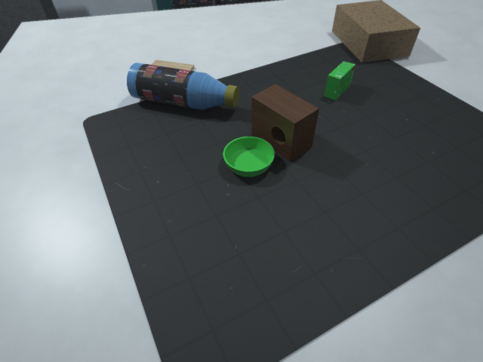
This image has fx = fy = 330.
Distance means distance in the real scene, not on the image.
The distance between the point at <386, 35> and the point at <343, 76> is 151 mm.
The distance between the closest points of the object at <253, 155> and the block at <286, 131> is 9 mm.
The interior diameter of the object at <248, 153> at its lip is 60 mm.
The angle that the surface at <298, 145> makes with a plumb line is 0 deg.
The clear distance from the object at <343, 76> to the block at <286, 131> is 105 mm.
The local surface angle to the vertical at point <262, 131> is 0 deg.
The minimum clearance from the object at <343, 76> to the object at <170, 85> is 136 mm.
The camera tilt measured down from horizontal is 48 deg.
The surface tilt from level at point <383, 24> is 0 deg.
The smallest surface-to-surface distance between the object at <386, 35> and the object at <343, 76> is 82 mm.
